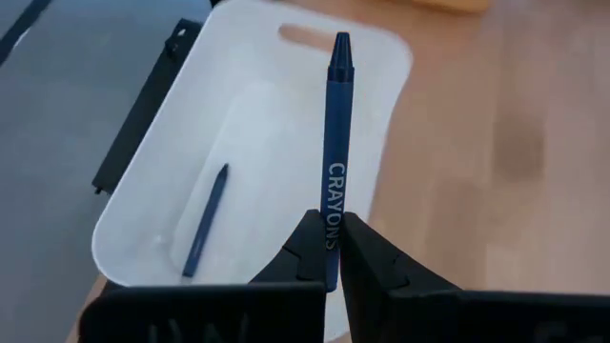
Q: How far does the spot at pixel (0, 165) sit from the dark blue crayon at pixel (335, 143)? Roughly is fine.
A: 149cm
Q: Which has more distance from the camera: the spot at pixel (96, 58) or the dark blue crayon at pixel (335, 143)?
A: the spot at pixel (96, 58)
Q: Compare the depth of the spot at pixel (274, 14) and the spot at pixel (13, 179). Which is farther?
A: the spot at pixel (13, 179)
Q: From where this photo was taken, how far away is the spot at pixel (132, 48)? Roughly is fine.
A: 128cm
